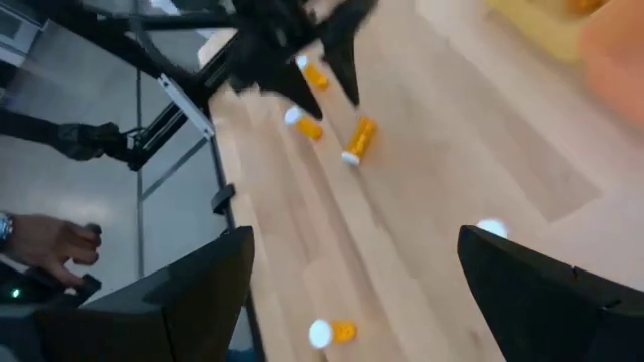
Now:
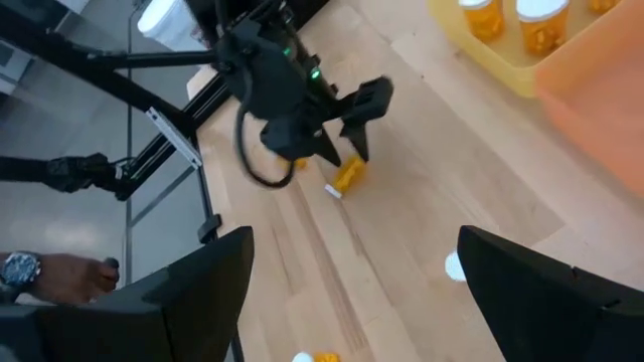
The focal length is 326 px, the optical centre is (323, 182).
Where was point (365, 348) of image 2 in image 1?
[383, 317]
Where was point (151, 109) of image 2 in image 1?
[162, 76]
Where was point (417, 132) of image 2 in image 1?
[441, 98]
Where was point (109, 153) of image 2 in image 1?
[120, 123]
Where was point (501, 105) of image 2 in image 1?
[535, 68]
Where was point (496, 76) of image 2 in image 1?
[531, 37]
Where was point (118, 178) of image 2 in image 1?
[129, 148]
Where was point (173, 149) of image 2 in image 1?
[185, 118]
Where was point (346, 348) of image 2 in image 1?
[363, 316]
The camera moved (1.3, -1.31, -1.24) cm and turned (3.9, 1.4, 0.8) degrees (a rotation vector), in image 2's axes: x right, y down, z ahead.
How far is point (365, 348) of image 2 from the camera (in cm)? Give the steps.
Match in image 1: (383, 317)
Lens distortion: small
Corrected for the turn = (383, 317) rotated by (-3.9, -1.4, -0.8) degrees = (379, 342)
Shift in x = 379 - 365 = 14 px
Pixels from centre = 379 - 323 = 56 px
Depth = (focal length * move right - pixels from centre * move ahead) / shift = (326 * 1.3 - 56 * (-1.24)) / 14 = (423.8 - (-69.44)) / 14 = 493.24 / 14 = 35.2 cm
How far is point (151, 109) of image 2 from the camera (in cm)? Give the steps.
Match in image 1: (162, 76)
Lens distortion: small
Corrected for the turn = (162, 76) rotated by (-3.9, -1.4, -0.8) degrees = (154, 101)
Shift in y = 101 - 109 = -8 px, too small to triangulate
Depth by eye ~ 65.1 cm
